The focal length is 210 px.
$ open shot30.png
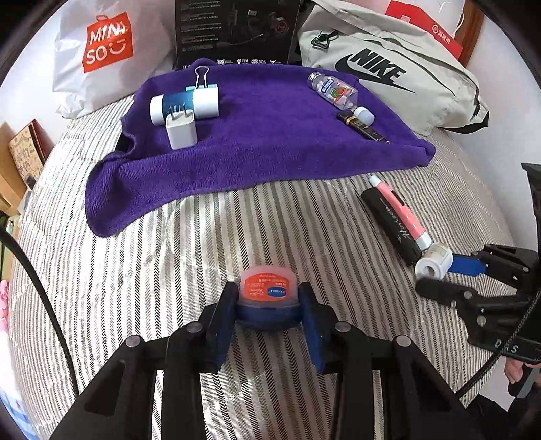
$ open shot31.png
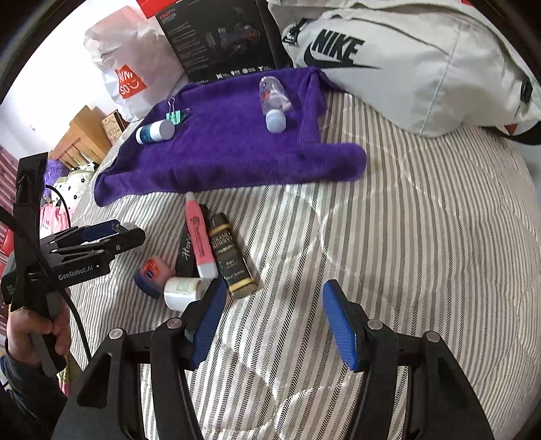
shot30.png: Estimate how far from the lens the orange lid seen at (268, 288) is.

approximately 4.2 inches

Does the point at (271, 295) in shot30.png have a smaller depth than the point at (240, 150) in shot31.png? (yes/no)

yes

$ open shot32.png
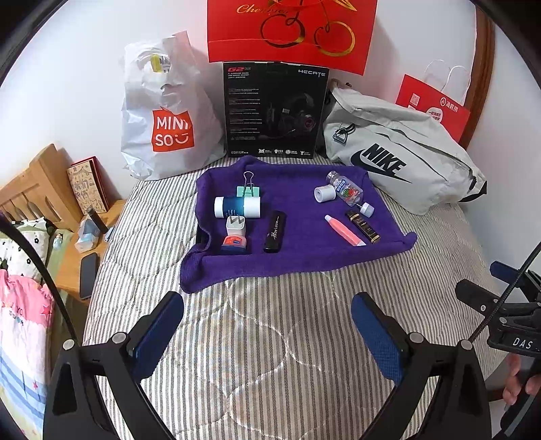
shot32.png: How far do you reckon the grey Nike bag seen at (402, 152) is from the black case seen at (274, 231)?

approximately 12.2 inches

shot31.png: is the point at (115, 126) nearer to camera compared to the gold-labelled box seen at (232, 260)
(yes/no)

no

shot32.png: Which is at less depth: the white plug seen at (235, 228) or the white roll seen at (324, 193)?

the white plug

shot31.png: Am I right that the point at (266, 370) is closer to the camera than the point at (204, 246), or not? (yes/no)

yes

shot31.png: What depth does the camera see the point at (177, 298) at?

approximately 5.4 inches

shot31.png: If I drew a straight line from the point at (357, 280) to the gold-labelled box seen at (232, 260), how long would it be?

approximately 3.9 inches

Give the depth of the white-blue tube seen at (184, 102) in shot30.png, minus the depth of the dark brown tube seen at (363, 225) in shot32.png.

-6.7 inches

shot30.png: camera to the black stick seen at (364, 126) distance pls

approximately 8.4 inches

